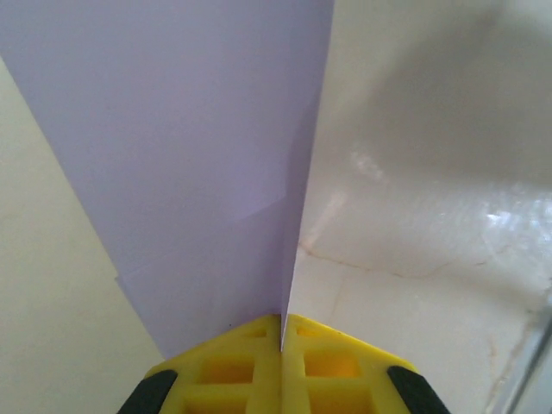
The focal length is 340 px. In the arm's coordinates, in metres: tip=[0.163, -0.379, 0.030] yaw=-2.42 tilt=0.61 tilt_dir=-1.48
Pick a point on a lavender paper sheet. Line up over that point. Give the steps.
Lavender paper sheet: pixel (175, 108)
Going straight down, the gripper lands at: (264, 318)
Gap right in the picture: about -0.027 m
Gap up in the picture: about 0.063 m
Picture right, in the arm's axes = (cos(yaw), sin(yaw)) = (cos(-2.42), sin(-2.42)) = (-0.751, -0.661)
Picture up, in the arm's axes = (-sin(yaw), cos(yaw)) = (0.661, -0.751)
Move = gap right * picture right + gap up * picture up = -0.027 * (-0.751, -0.661) + 0.063 * (0.661, -0.751) = (0.062, -0.029) m
Target = tip + move = (0.163, -0.379) + (0.062, -0.029) = (0.225, -0.408) m
Distance to move = sqrt(0.062^2 + (-0.029)^2) = 0.068 m
Lined up to begin with (within 0.02 m)? 0.068 >= 0.02, so no
